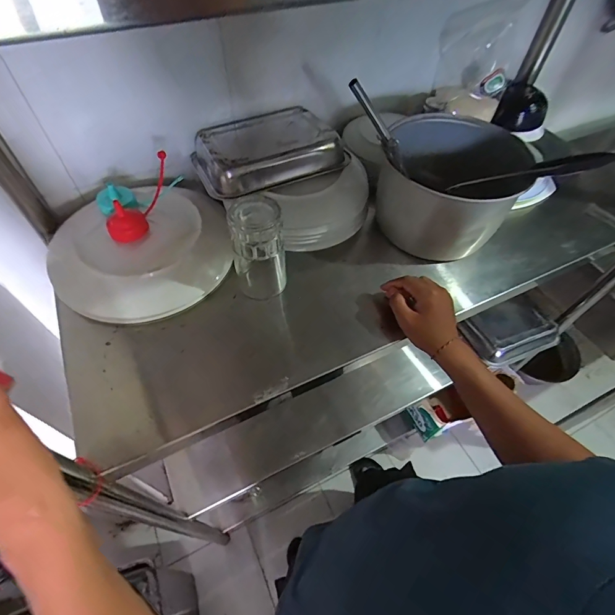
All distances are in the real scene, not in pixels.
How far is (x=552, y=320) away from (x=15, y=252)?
4.093ft

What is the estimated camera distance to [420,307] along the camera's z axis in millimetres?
509

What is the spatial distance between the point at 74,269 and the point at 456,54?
0.810 metres

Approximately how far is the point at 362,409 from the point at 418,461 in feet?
2.175

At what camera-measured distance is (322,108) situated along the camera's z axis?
0.717 metres

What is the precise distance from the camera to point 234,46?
1.897ft

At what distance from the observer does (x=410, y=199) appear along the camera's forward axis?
1.745ft

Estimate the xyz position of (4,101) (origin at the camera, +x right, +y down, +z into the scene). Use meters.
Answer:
(-0.438, -0.297, 0.523)

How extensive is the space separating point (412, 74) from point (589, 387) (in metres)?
1.611

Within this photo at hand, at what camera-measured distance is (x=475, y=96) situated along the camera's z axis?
2.567ft

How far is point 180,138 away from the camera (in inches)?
26.64

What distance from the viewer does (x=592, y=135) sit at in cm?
119.3

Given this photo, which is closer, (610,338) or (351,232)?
(351,232)

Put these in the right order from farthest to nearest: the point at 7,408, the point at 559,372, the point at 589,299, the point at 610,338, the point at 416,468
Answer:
the point at 559,372 > the point at 416,468 > the point at 610,338 > the point at 589,299 > the point at 7,408

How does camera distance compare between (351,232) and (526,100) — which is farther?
(526,100)

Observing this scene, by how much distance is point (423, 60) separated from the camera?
0.757m

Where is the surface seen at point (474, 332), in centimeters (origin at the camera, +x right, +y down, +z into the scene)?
(43.8, 6.6, 95.0)

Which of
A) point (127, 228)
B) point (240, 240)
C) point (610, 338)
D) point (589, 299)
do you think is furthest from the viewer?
point (610, 338)

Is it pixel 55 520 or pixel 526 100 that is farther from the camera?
pixel 526 100

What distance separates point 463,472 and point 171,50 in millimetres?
1614

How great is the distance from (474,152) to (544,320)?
0.576 m

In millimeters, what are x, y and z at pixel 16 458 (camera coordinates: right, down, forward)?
(-203, 106, 253)

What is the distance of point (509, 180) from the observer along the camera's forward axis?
1.847 ft
